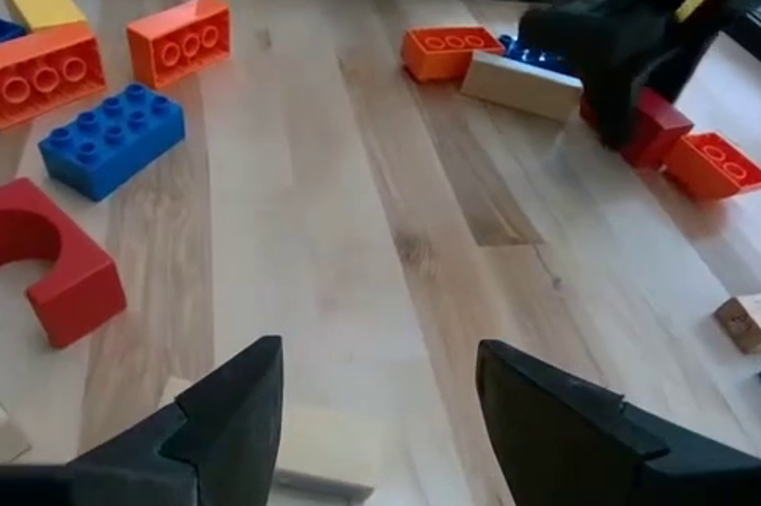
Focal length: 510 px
the red plastic block near (19, 228) L/R	Left
the long tan block near (508, 82) L/R	Right
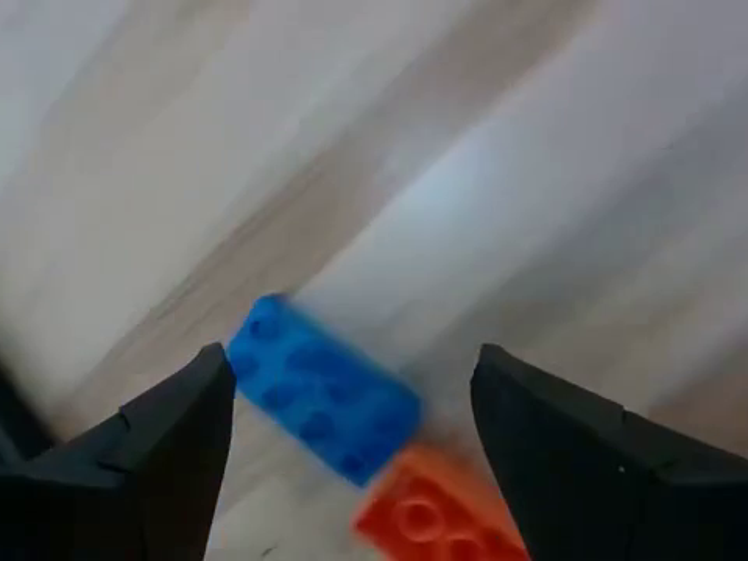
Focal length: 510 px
the orange block near (432, 516) L/R	Right
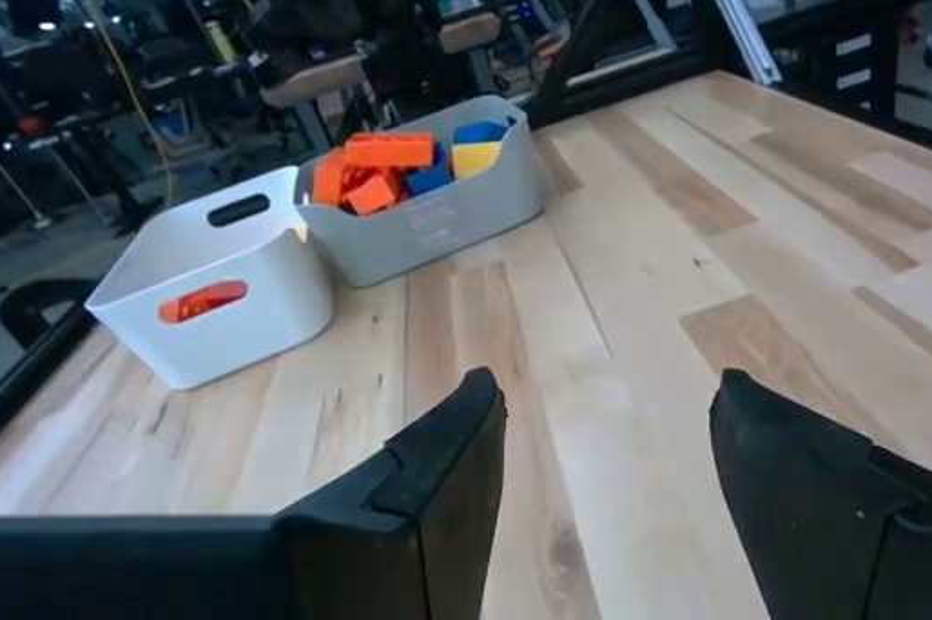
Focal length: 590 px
the blue block near (427, 178) L/R	Left
